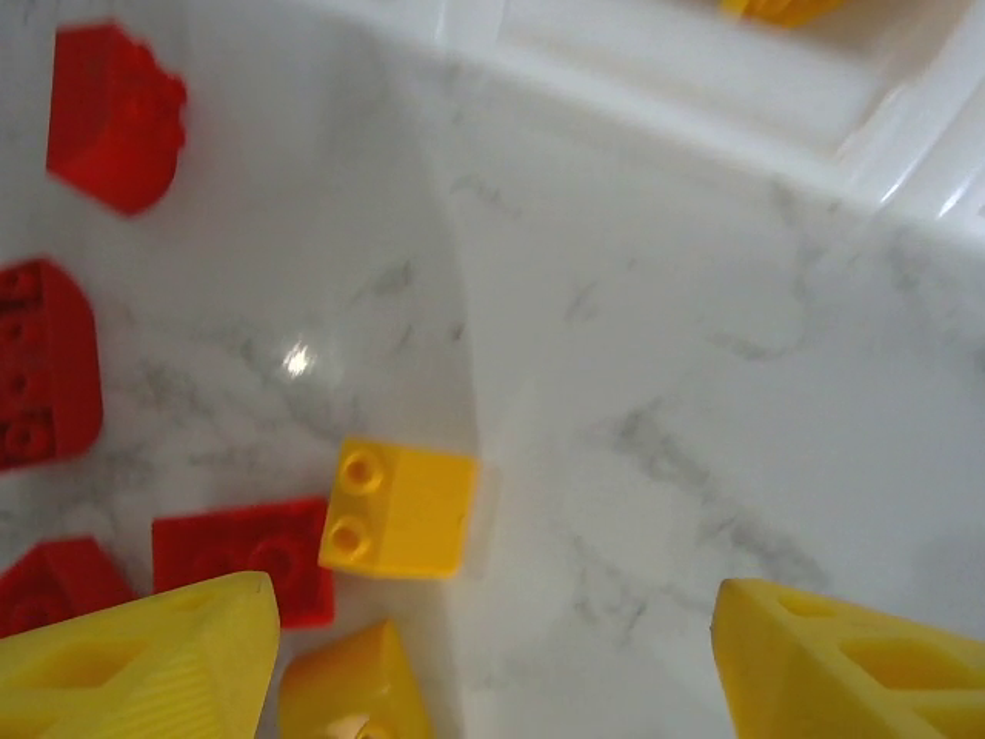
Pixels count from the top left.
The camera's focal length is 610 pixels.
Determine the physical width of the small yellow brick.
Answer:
38 mm.
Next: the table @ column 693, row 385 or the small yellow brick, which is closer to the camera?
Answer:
The small yellow brick.
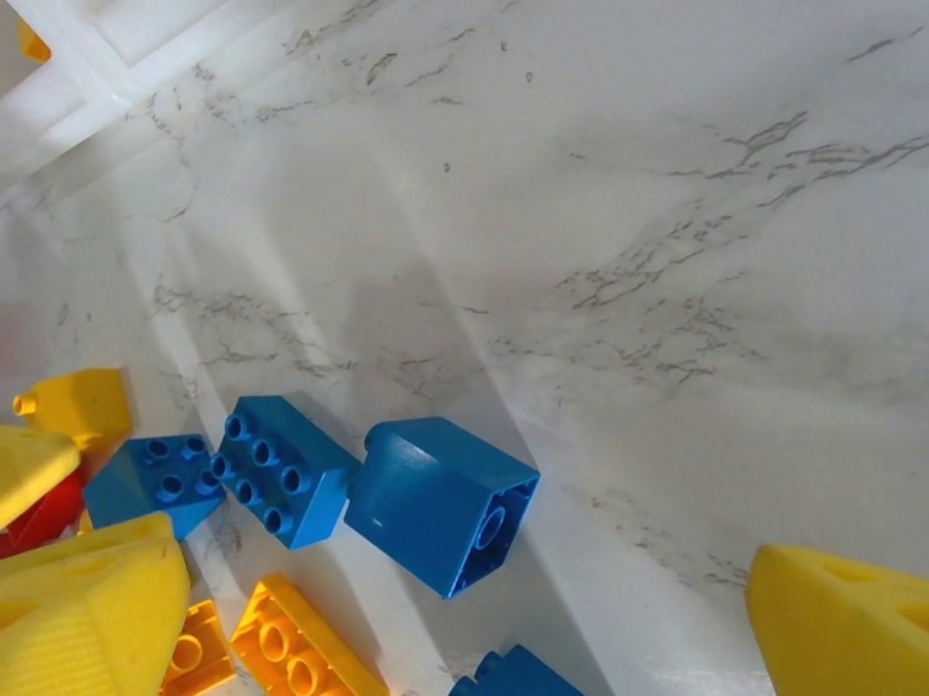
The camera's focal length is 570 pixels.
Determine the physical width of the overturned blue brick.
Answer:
49 mm.
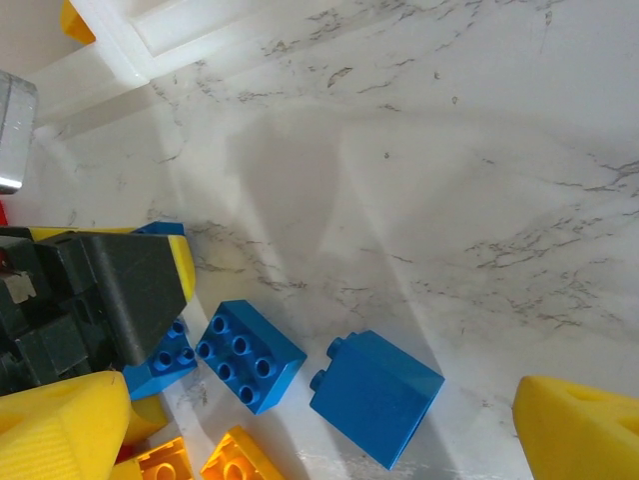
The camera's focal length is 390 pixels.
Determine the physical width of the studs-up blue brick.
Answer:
35 mm.
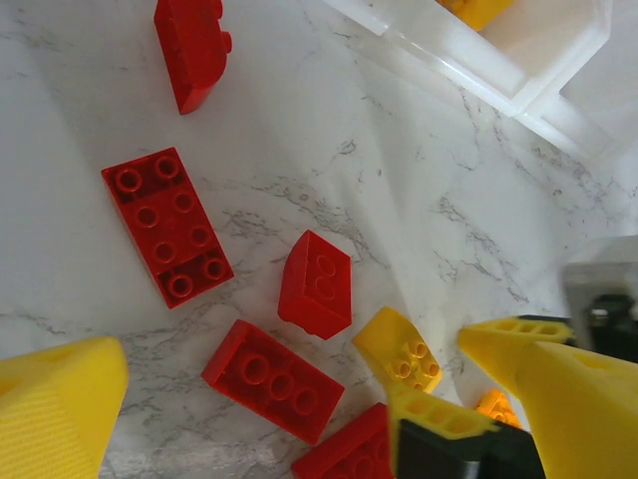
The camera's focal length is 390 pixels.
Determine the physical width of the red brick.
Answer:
32 mm.
